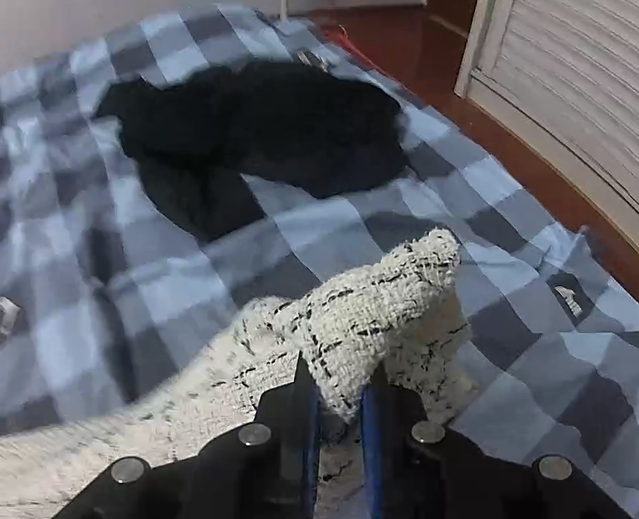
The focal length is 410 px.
which one closer to camera, the point at (251, 17) or the point at (486, 213)?
The point at (486, 213), by the look of it.
How far away from the viewer does the point at (412, 141) sit? No need to be exact.
Looks like 21 inches.
How much more remote from the camera is the point at (371, 76) than the point at (456, 153)? No need to be exact.
The point at (371, 76) is farther by 4 inches.
Which one is closer to the lens, the point at (390, 320) or the point at (552, 331), in this image?
Closer: the point at (390, 320)
